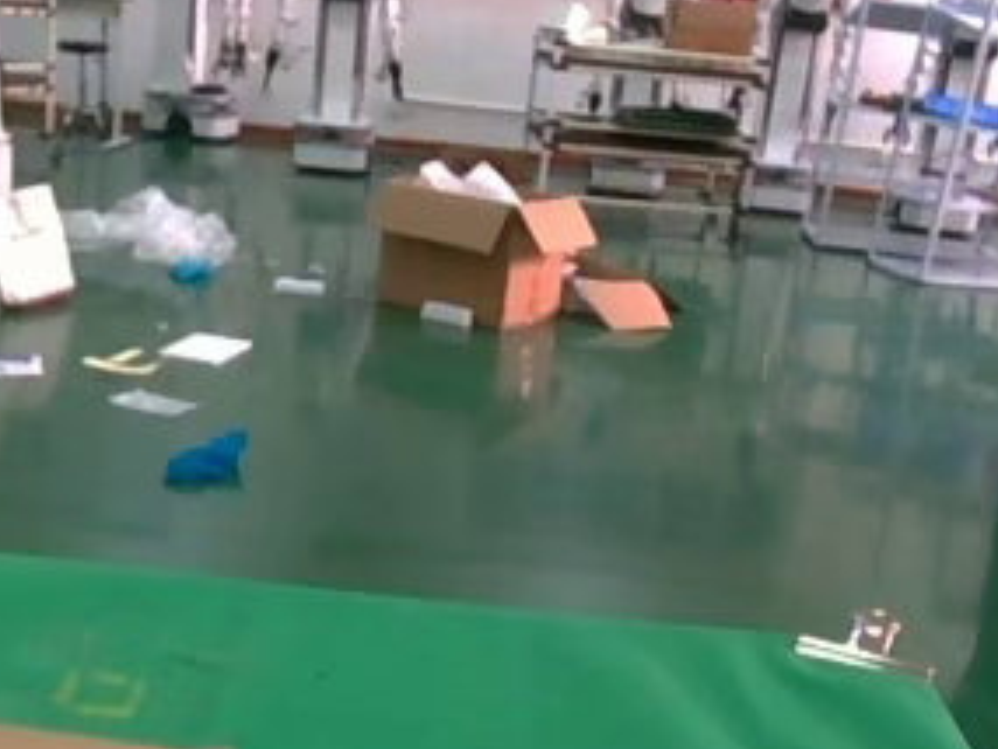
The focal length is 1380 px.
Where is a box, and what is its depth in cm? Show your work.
Pixel: (495, 257)
Edge pixels: (382, 244), (566, 268)
Size in pixels = √((566 - 382)² + (268 - 244)²) = 186 px
Actual size ≈ 60.5 cm
Distance from the camera = focal length × actual size / size in pixels = 1380 × 60.5 / 186 = 448.9 cm
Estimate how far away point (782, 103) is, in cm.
597.4
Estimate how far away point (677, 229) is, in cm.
633.1
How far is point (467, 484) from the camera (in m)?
3.127
